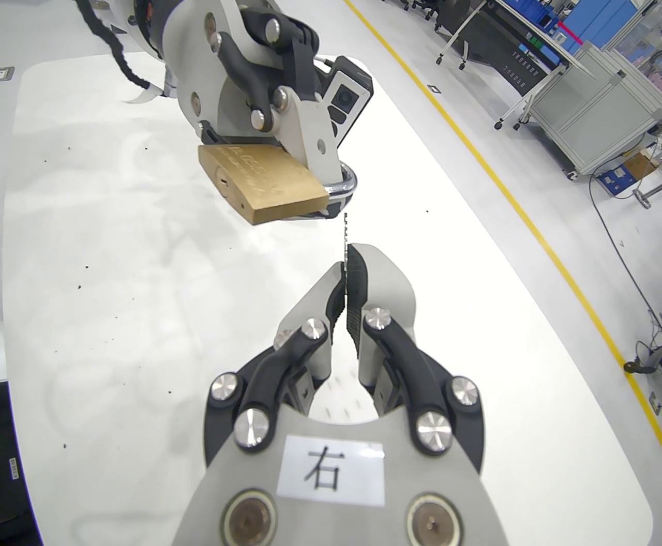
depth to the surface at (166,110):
340mm
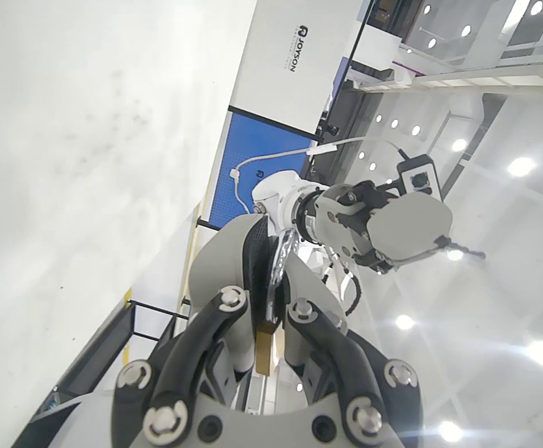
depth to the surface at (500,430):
5474mm
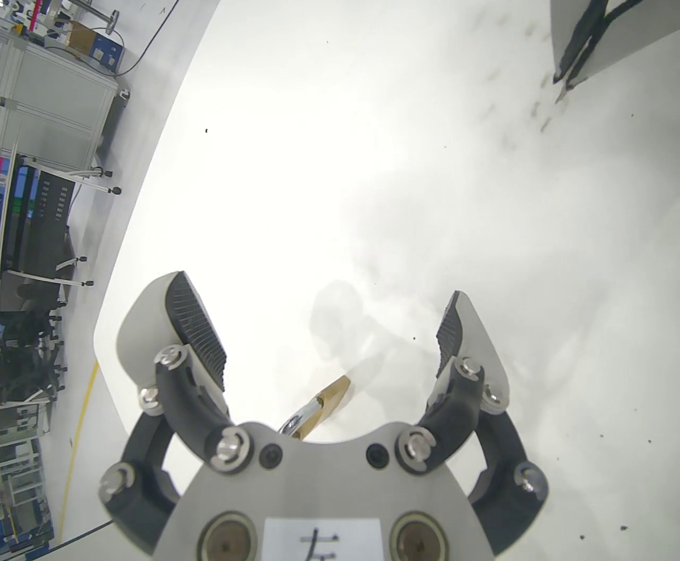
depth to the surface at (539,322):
128mm
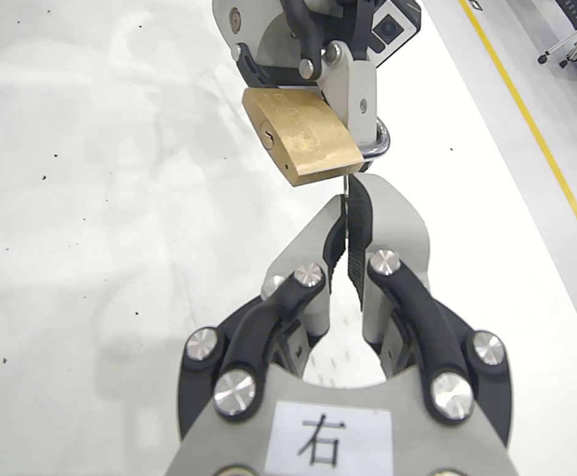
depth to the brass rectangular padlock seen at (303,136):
124mm
